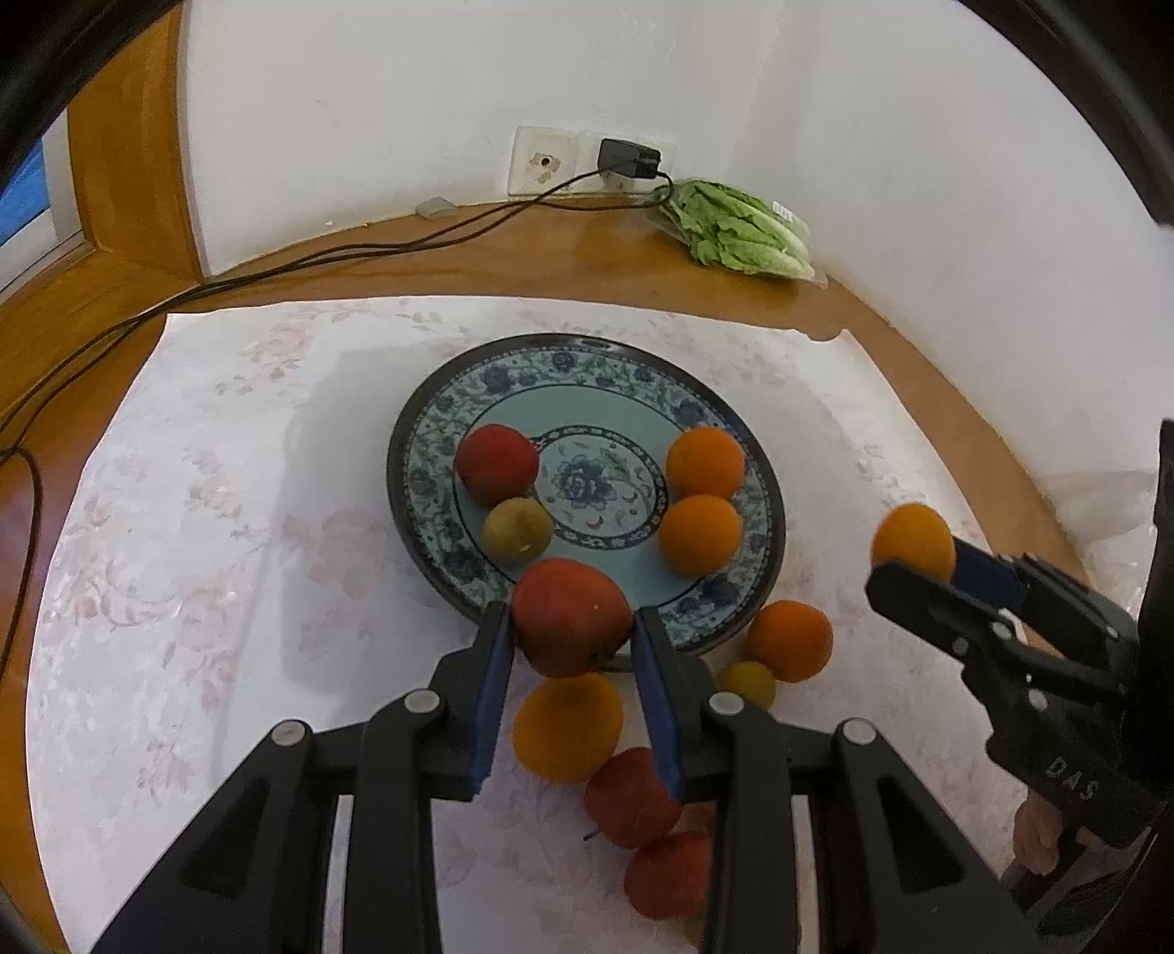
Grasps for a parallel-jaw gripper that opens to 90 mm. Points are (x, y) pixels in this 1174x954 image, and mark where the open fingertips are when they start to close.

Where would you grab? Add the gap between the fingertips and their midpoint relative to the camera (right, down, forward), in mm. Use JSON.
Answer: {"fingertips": [[666, 497], [715, 608]], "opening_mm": 54, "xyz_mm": [49, 19, 178]}

